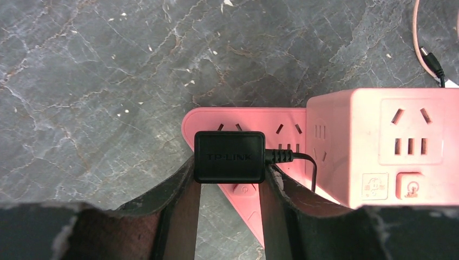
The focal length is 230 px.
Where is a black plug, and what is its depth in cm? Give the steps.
Location: (229, 157)
Edges: (253, 182), (257, 131)
Size in pixels = √((257 - 253)² + (182 - 131)²) = 51 px
True size ≈ 2.5 cm
Depth = focal length · true size / size in pixels = 230 · 2.5 / 51 = 11.3 cm
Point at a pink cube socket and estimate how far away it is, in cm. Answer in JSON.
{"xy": [389, 154], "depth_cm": 10.8}
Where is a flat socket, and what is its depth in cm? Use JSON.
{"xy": [214, 120], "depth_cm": 16.1}
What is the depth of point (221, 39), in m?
0.198
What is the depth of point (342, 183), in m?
0.114
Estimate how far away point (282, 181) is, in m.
0.099
